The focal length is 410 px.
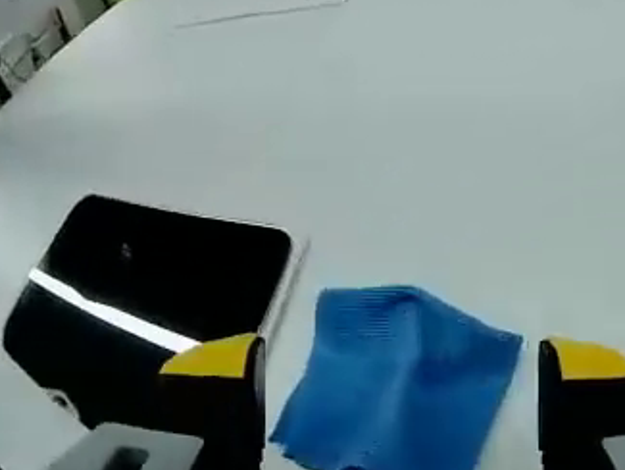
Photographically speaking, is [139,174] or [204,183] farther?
[139,174]

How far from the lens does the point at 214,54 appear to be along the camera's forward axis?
43.3 cm

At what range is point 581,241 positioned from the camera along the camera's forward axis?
18.2 centimetres

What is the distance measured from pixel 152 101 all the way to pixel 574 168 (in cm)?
40.4

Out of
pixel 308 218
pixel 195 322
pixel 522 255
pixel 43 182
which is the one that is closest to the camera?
pixel 522 255

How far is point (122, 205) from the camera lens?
30.0cm

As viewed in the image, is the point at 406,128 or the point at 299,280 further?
the point at 406,128

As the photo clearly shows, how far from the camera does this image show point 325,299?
7.74 inches

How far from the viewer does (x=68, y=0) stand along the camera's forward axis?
145.17 inches

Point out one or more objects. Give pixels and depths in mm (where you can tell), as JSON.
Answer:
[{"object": "blue cloth", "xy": [400, 399], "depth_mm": 143}, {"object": "thin pale strip", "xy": [262, 6], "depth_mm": 496}, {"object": "mirror", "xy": [150, 287]}]

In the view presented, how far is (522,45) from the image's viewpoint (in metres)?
0.297

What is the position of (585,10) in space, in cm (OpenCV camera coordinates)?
(29.1, -23.4, 31.2)

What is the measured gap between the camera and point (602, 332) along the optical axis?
5.99 inches

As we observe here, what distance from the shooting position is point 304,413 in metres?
0.165

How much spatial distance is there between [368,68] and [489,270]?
22.0cm

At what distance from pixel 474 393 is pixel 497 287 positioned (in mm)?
58

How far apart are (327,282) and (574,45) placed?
0.303 metres

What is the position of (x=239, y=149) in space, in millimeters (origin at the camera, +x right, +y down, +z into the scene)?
(-57, -64, 305)
